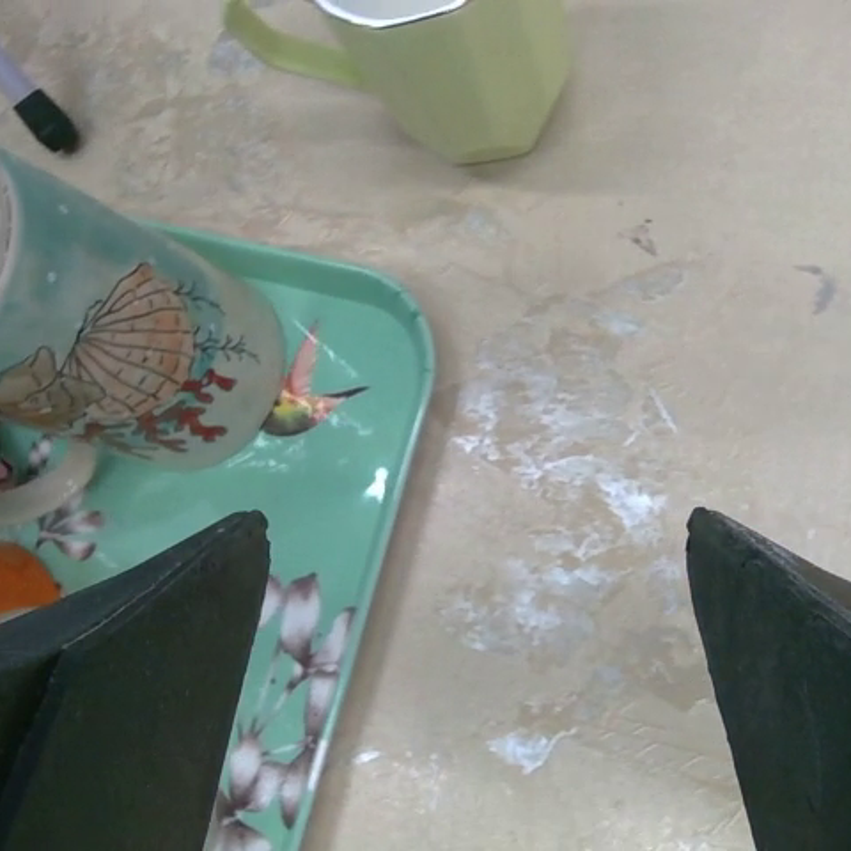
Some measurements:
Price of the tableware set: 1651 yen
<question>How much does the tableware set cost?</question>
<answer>The tableware set costs 1651 yen.</answer>
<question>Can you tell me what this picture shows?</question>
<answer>Two dark gripper fingers reach over a worn beige surface, with a green tray decorated with flowers and a bird on the left, a mug with a seashell design on the tray, and a yellow-green mug at the top.</answer>
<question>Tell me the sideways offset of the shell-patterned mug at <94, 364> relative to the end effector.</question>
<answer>The lateral offset of the shell-patterned mug at <94, 364> from the gripper fingertips is 4.7 inches left.</answer>
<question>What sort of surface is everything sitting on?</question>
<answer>It's a worn, beige surface with pale scuffed patches.</answer>
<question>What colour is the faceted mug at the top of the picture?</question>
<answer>Yellowish green.</answer>
